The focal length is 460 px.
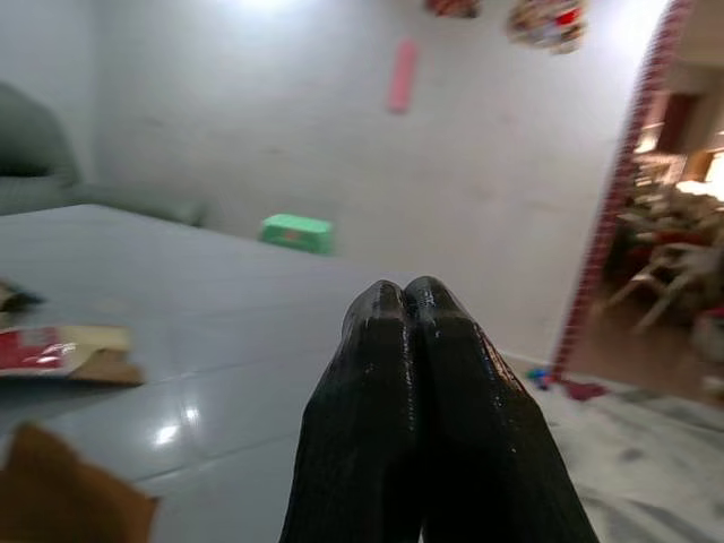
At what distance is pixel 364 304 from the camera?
0.08 metres

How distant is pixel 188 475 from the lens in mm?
293

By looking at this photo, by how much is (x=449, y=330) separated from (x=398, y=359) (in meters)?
0.01

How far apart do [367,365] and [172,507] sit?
0.26m

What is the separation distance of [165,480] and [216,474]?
0.100 ft

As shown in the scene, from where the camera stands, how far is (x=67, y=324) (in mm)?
448

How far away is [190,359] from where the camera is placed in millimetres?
430

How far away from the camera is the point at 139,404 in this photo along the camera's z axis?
354 millimetres

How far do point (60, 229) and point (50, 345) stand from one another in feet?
1.86

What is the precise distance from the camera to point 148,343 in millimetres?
442

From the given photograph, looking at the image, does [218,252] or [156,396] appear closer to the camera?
[156,396]

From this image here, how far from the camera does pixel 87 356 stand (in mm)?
369

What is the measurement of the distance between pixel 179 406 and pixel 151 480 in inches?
3.16

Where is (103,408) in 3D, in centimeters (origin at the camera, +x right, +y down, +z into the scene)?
(-19.1, 10.7, 34.3)

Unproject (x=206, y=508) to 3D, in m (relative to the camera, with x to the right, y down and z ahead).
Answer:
(-0.090, 0.144, 0.271)

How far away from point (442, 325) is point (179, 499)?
0.880 ft

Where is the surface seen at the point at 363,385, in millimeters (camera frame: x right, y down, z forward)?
(1, 16, 62)

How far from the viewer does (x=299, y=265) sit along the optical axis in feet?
2.77

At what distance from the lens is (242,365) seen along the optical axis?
0.43 metres
